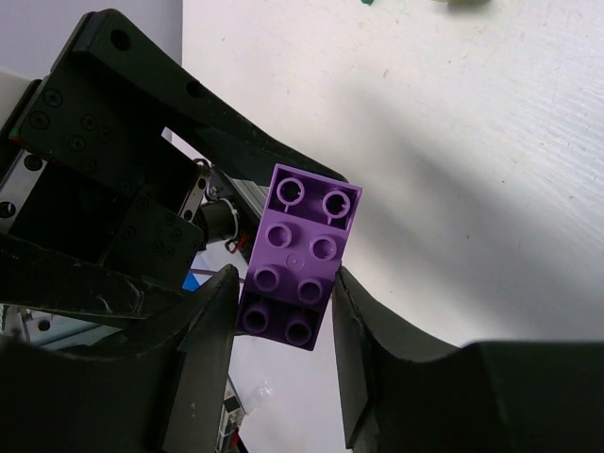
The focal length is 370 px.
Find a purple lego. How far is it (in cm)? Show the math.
Location: (309, 209)
Opposite edges: (274, 340), (319, 176)
Span in the image = sqrt((319 - 274)**2 + (340 - 176)**2) = 170 px
True span ~ 6.2 cm
Distance from the camera = focal length * true span / span in the image = 370 * 6.2 / 170 = 13.5 cm
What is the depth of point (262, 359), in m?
0.651
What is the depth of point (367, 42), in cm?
30.4
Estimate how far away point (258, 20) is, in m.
0.426
